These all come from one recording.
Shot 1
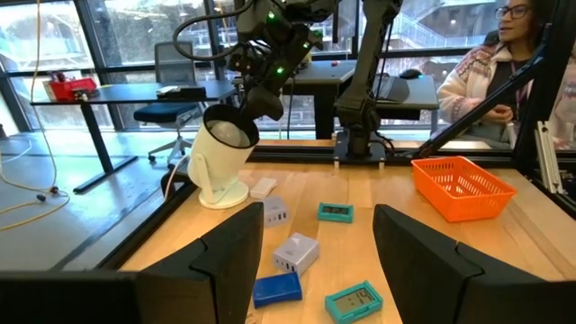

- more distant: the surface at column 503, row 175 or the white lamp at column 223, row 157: the surface at column 503, row 175
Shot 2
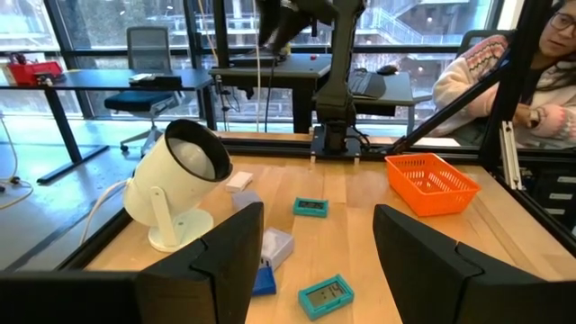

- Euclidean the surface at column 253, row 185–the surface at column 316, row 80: 0.58 m
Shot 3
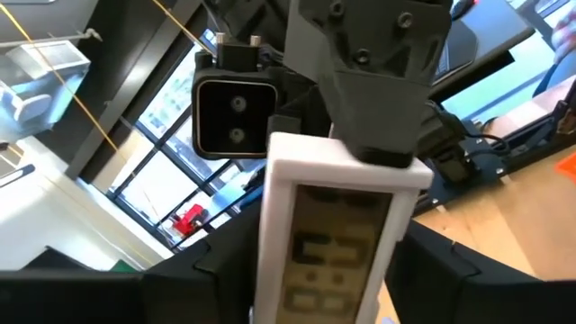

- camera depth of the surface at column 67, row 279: 0.04 m
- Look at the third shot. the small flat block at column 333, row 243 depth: 0.07 m
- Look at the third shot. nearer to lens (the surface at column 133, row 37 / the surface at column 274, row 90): the surface at column 274, row 90
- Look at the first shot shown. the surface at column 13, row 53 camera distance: 3.53 m
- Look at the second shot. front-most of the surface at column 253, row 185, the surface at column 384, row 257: the surface at column 384, row 257
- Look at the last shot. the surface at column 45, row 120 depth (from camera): 3.22 m
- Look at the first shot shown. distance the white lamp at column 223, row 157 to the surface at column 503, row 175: 0.60 m
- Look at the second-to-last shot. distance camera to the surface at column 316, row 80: 1.05 m
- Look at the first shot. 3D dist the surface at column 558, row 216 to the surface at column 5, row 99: 5.25 m
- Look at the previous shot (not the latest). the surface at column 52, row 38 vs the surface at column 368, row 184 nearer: the surface at column 368, row 184
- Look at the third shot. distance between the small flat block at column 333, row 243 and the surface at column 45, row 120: 4.22 m
